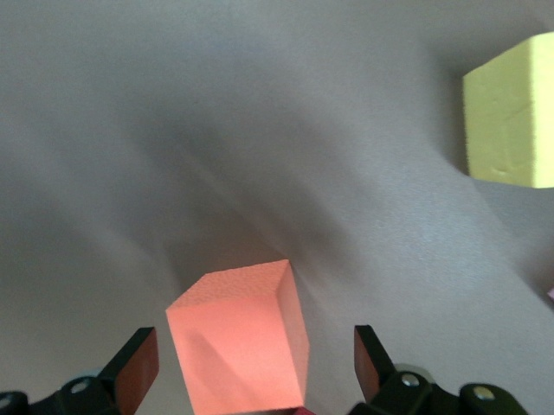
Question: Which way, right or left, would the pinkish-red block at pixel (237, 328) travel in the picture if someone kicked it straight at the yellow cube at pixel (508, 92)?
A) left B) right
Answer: B

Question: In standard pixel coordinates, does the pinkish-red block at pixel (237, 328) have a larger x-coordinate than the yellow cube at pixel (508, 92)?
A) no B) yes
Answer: A

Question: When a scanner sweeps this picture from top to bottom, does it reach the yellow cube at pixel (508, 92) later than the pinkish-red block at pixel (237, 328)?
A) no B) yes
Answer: A

